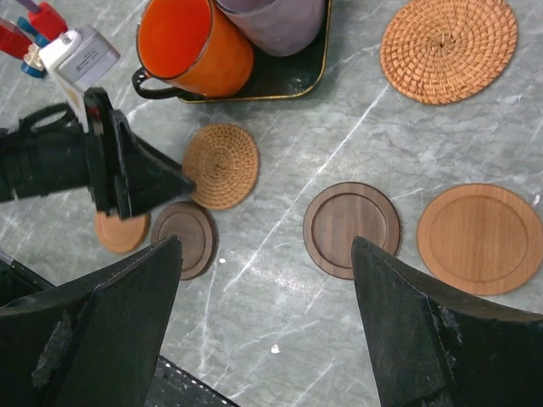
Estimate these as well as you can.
What's nearer the camera in this picture, pixel (165, 261) or pixel (75, 264)?
=> Pixel (165, 261) is nearer the lens.
Could you figure out which of pixel (131, 12) and pixel (173, 215) is farther away?
=> Pixel (131, 12), it's more distant.
Please report the distance between the lens and pixel (332, 244).
=> 314 millimetres from the camera.
What's the camera's distance to pixel (60, 58)?
=> About 232 millimetres.
For this image, determine the depth of pixel (415, 184).
=> That's 294 millimetres.
